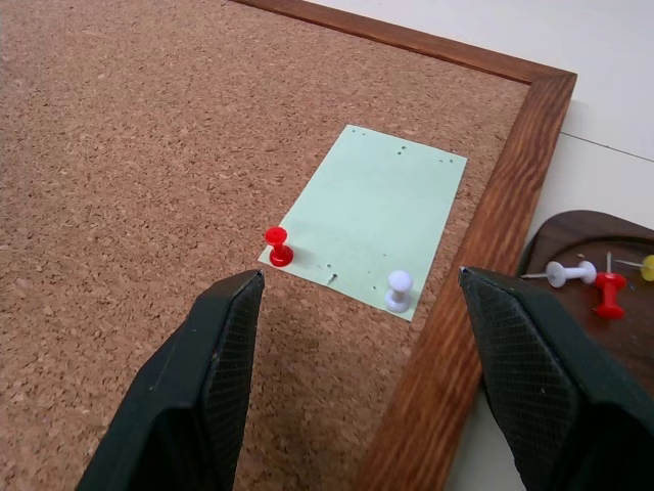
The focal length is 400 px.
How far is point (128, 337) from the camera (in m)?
0.109
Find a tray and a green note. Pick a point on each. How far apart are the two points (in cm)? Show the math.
Tray: pixel (581, 240), depth ≈ 13.3 cm
Green note: pixel (380, 213), depth ≈ 13.8 cm
Gap across the image ≈ 6.7 cm
Depth gap = 13.8 - 13.3 = 0.5 cm
Straight-line distance = sqrt(gap across the image^2 + depth gap^2) = sqrt(6.7^2 + 0.5^2) = 6.7 cm
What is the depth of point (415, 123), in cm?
16.8
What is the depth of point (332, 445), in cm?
9.4
